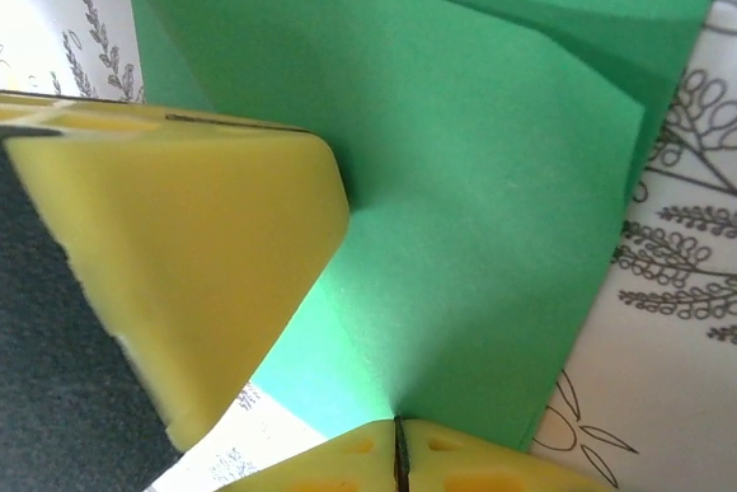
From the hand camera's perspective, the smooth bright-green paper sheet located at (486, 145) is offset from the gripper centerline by 2.3 inches up.
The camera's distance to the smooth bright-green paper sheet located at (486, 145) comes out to 2.3 inches.
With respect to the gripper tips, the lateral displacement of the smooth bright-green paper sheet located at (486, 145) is 0.4 inches to the right.
